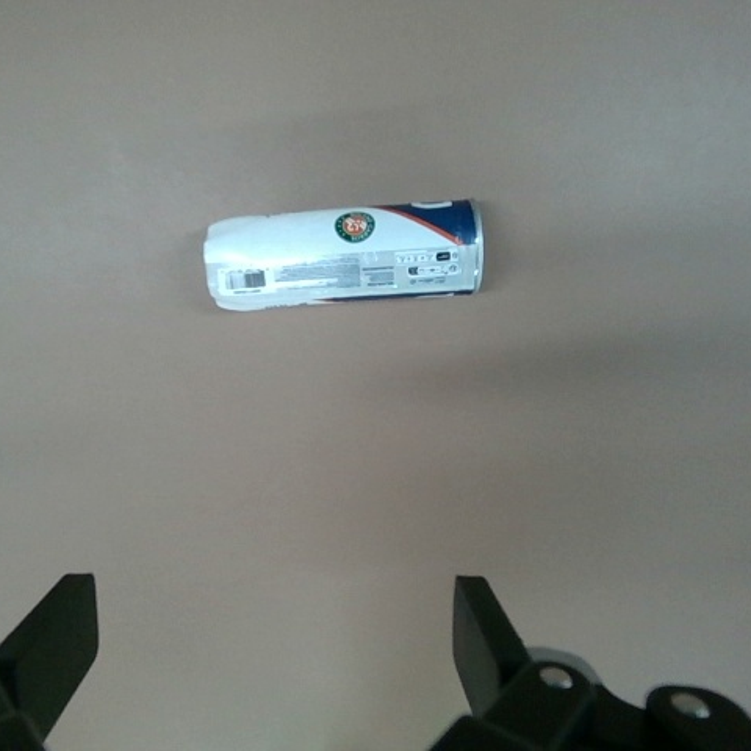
Hey, is the can located at (407, 249) within 140 mm of your fingertips right now? no
